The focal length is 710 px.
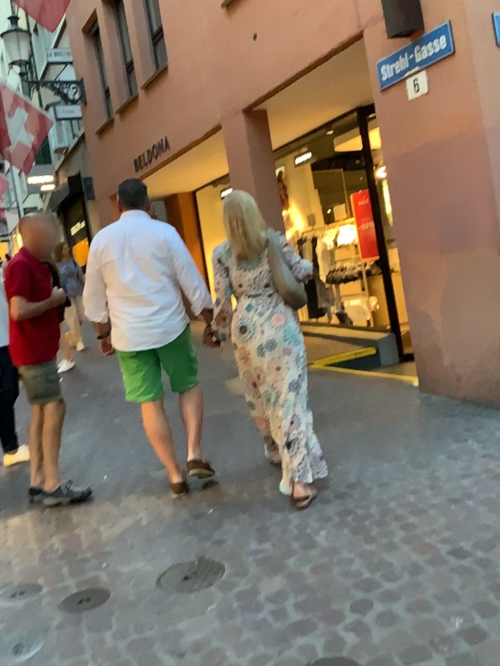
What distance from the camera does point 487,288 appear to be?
14.9ft

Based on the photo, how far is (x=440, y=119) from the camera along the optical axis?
461 centimetres

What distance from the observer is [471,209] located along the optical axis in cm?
455

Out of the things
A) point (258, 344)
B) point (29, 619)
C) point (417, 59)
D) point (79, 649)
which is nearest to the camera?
point (79, 649)

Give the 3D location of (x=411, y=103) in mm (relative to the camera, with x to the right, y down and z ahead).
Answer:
(1084, -1546, 4686)

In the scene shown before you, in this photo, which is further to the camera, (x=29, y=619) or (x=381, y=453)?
(x=381, y=453)

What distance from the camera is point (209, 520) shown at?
11.7ft

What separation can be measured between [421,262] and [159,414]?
2205 millimetres

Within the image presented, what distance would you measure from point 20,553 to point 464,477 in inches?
88.0

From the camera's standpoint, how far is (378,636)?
7.82 ft

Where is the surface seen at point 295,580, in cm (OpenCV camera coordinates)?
(18, 97, 284)

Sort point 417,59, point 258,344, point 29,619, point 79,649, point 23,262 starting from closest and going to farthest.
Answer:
point 79,649
point 29,619
point 258,344
point 23,262
point 417,59

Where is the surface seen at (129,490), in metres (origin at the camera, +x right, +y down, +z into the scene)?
(-0.70, 0.92, 4.16)

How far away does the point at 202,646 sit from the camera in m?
2.47

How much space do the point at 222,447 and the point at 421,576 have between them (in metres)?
2.25

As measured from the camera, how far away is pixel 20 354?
416cm

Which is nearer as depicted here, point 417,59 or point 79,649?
point 79,649

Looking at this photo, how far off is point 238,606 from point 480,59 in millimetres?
3579

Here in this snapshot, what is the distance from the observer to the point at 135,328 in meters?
3.80

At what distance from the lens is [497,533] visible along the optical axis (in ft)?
9.78

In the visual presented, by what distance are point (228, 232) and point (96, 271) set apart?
30.4 inches

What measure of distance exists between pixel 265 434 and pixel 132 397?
79 centimetres

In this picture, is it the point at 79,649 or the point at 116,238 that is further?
the point at 116,238
